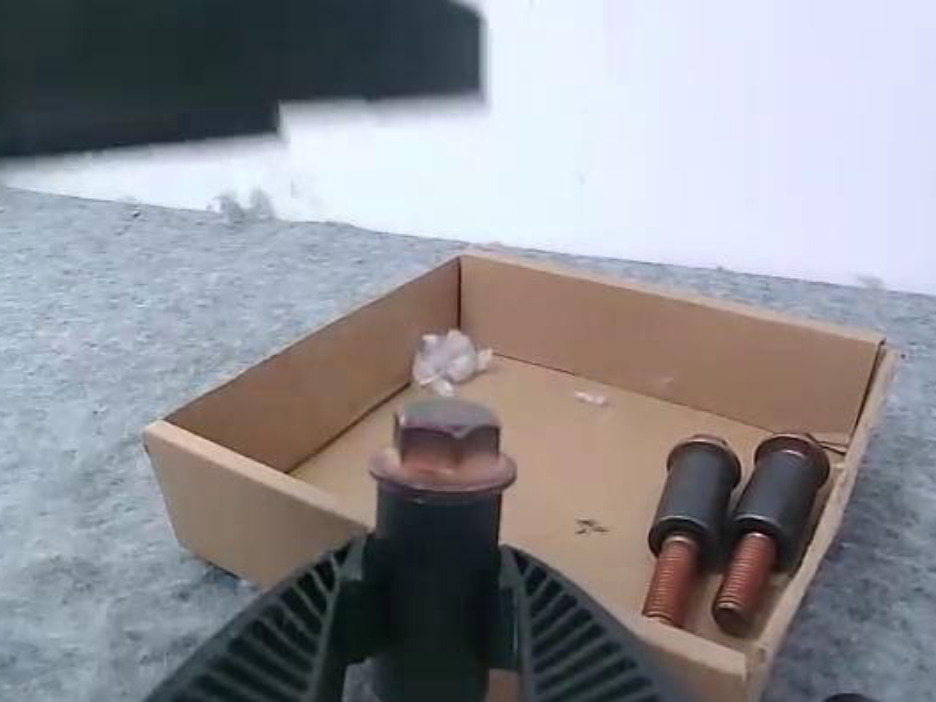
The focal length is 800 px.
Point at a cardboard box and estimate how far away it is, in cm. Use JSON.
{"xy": [266, 481], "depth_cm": 18.9}
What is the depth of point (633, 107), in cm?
40.4
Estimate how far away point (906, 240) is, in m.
0.388
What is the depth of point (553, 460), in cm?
27.1
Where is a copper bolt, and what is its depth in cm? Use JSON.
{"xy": [738, 600], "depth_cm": 19.4}
